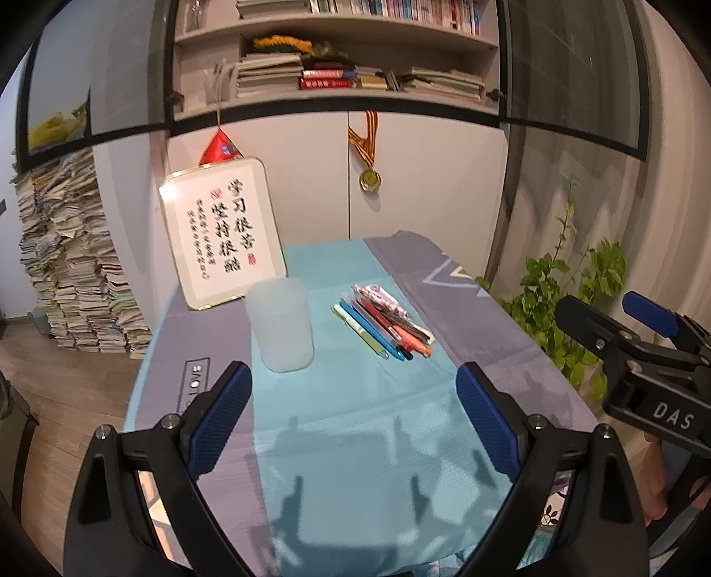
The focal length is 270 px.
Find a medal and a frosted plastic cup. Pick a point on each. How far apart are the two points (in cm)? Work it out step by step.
Medal: pixel (369, 179), depth: about 70.6 cm
Frosted plastic cup: pixel (289, 341), depth: about 29.4 cm
Difference in the image plane: about 37.9 cm
Depth difference = 70.6 - 29.4 = 41.2 cm
Total distance = sqrt(difference in the image plane^2 + depth difference^2) = sqrt(37.9^2 + 41.2^2) = 56.0 cm
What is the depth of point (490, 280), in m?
1.025
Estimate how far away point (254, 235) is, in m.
0.441
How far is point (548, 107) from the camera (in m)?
0.524
